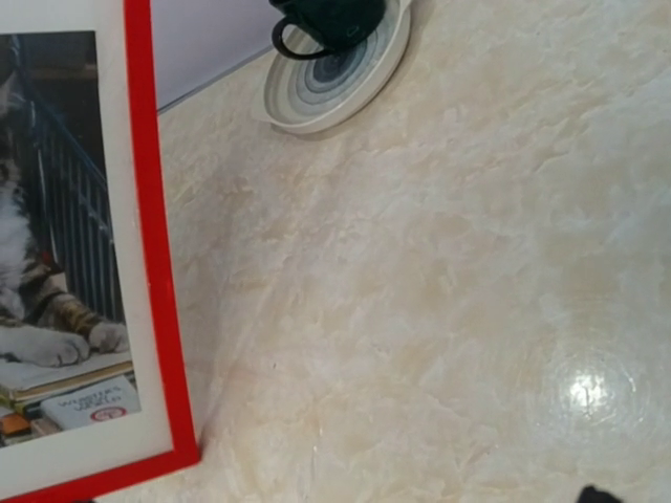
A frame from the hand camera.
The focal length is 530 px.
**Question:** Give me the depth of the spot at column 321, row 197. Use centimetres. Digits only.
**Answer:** 48.3

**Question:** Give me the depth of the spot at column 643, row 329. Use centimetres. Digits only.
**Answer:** 26.1

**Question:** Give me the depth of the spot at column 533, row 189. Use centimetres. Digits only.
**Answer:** 34.0

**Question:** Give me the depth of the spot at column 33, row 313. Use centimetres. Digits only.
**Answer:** 36.0

